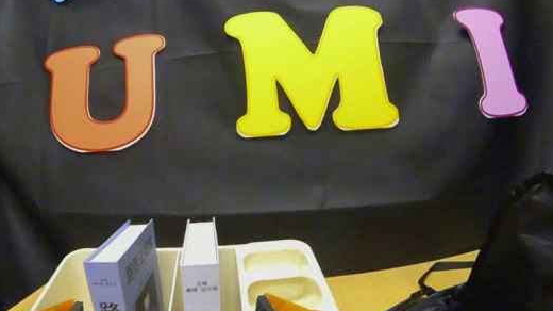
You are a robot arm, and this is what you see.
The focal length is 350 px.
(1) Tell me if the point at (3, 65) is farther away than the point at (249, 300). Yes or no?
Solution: yes
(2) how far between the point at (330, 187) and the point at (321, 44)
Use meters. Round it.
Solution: ~0.34 m
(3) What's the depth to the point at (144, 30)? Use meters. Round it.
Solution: I'd estimate 0.69 m.
